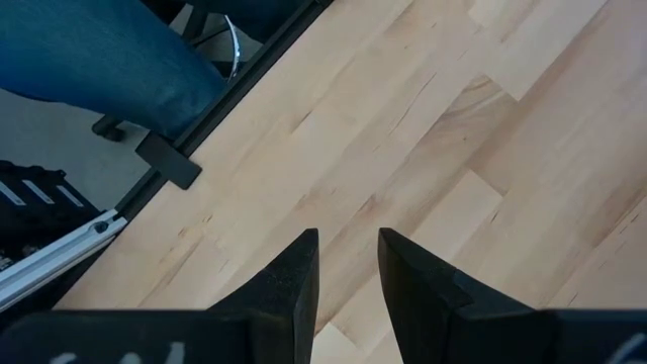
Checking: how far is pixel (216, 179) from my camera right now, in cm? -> 30.5 cm.
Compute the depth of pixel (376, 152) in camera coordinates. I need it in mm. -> 306 mm.
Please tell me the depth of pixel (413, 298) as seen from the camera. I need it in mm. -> 76 mm.
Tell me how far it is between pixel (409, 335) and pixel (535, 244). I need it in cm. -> 28.3 cm.
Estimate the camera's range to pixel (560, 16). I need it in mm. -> 313 mm.
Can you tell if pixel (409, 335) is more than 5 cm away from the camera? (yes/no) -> Yes.
